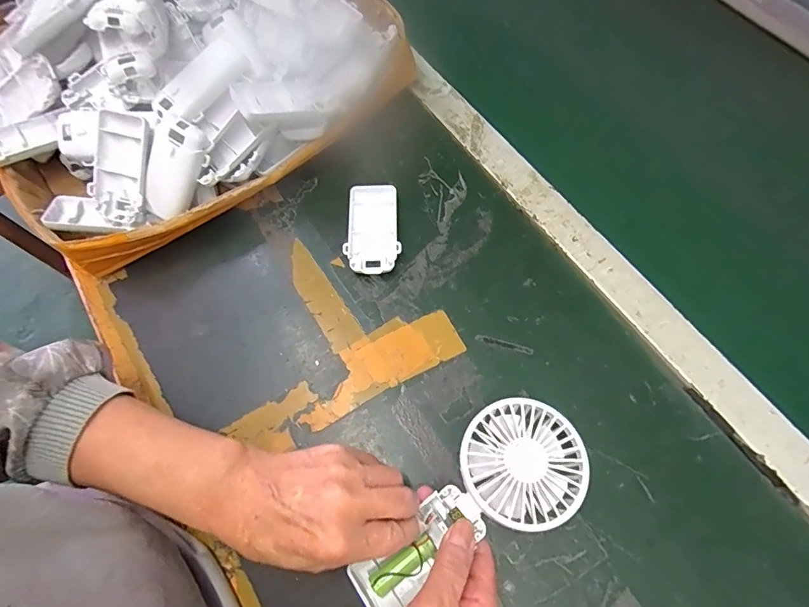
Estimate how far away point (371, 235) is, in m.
0.421
